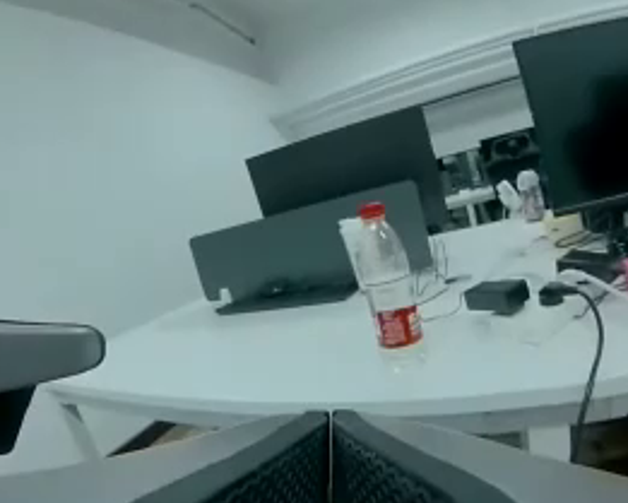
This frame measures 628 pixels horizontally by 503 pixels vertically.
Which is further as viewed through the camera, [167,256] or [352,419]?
[167,256]

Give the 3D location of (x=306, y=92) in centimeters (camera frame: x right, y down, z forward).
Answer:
(-9.2, -169.5, 369.5)

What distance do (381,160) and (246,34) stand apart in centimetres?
342.7

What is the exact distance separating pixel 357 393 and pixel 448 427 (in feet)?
0.40

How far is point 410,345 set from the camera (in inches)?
18.04

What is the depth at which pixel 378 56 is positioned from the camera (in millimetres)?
3285

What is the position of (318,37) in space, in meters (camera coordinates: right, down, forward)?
(0.027, -2.247, 3.480)

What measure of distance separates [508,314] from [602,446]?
3.328 feet

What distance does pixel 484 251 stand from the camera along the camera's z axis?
972mm

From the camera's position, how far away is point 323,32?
3.44 m

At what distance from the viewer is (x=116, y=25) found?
2.15m

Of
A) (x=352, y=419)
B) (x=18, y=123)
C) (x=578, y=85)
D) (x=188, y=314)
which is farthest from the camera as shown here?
(x=18, y=123)

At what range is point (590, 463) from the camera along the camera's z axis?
2.966 feet

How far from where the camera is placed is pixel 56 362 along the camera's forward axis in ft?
0.49

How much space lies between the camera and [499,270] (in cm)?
76.8

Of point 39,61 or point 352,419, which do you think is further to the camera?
point 39,61

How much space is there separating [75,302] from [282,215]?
4.294 feet

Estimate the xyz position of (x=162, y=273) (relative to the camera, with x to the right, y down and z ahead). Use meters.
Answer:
(-0.933, 0.137, 2.182)

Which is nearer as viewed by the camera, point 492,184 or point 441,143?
point 492,184

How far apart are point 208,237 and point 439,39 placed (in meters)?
3.05

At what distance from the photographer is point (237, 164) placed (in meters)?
3.05

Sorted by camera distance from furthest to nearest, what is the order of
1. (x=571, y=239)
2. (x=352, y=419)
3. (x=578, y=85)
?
(x=571, y=239) > (x=578, y=85) > (x=352, y=419)

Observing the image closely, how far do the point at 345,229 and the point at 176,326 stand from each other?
2.063 ft
